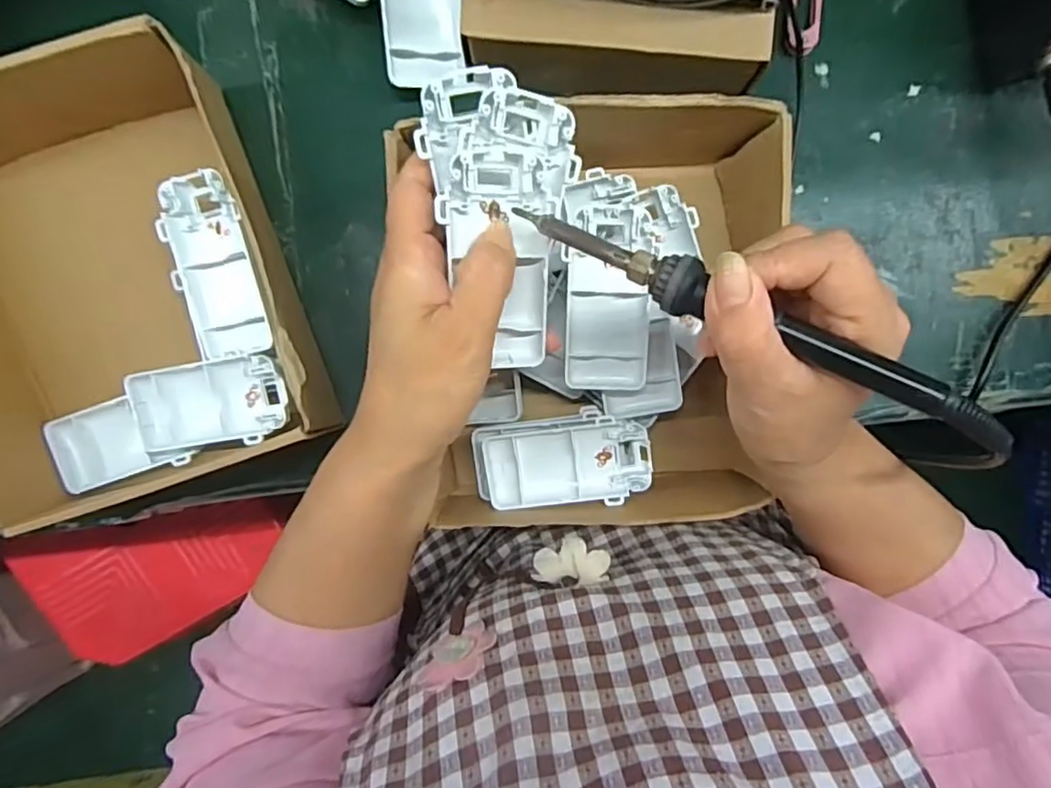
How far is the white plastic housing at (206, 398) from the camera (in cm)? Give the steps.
Edge pixels: (134, 414), (287, 395)
Actual span across the view ≈ 8.9 cm
Span in pixels = sqrt((287 - 134)^2 + (414 - 395)^2) = 154 px
Focal length ≈ 620 px
Depth = focal length * actual span / span in pixels = 620 * 8.9 / 154 = 35.8 cm
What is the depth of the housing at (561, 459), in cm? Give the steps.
Edge pixels: (474, 463), (651, 454)
Actual span across the view ≈ 10.2 cm
Span in pixels = sqrt((651 - 474)^2 + (463 - 454)^2) = 177 px
Depth = focal length * actual span / span in pixels = 620 * 10.2 / 177 = 35.7 cm
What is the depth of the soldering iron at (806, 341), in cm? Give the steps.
Edge pixels: (518, 208), (971, 467)
Actual span across the view ≈ 20.3 cm
Span in pixels = sqrt((971 - 518)^2 + (467 - 208)^2) = 522 px
Depth = focal length * actual span / span in pixels = 620 * 20.3 / 522 = 24.1 cm
